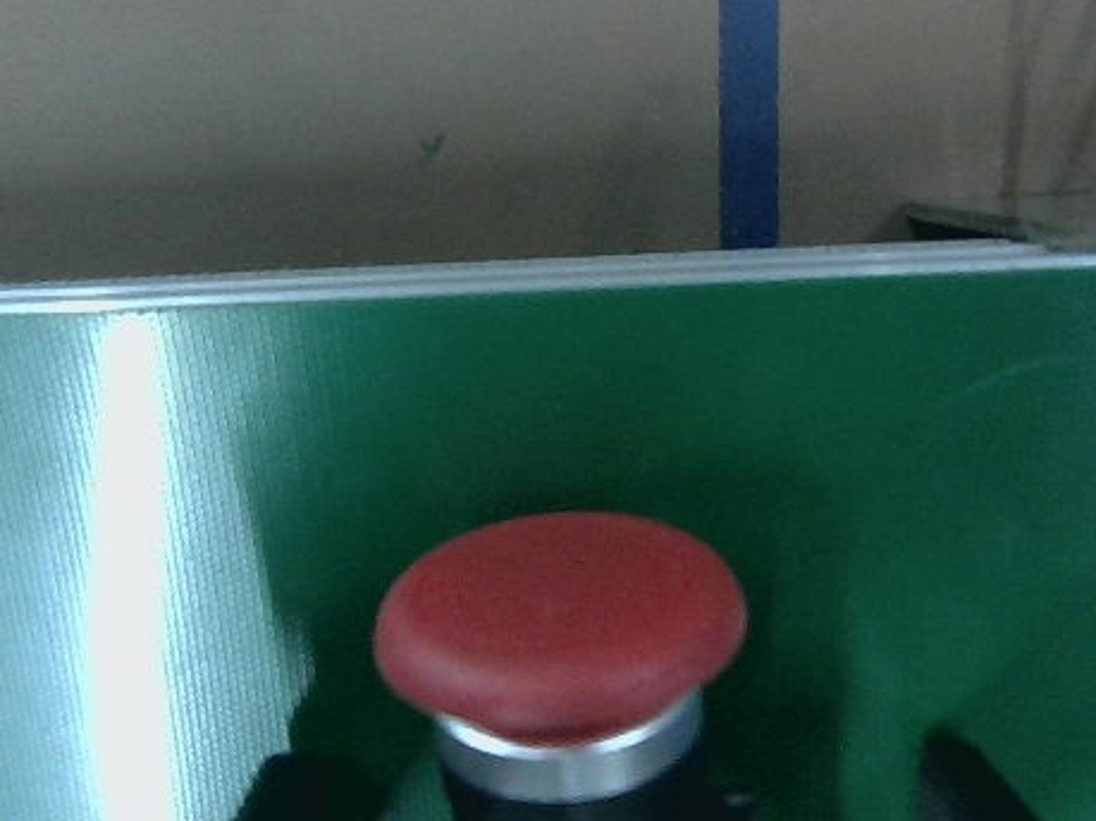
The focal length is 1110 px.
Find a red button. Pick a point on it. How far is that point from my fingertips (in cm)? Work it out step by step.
Where the fingertips would meet: pixel (614, 786), depth ≈ 16.0 cm
Red button: pixel (552, 626), depth ≈ 11.9 cm
Forward = object depth - fingertip depth = 11.9 - 16.0 = -4.1 cm
Right of the fingertips ≈ -1.0 cm
Down from the fingertips ≈ -3.2 cm
Total distance = √(forward² + right² + down²) = √((-4.1)² + (-1.0)² + (-3.2)²) = 5.3 cm
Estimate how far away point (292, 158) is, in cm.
19.9
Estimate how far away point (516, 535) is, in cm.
13.2
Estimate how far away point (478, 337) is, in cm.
13.5
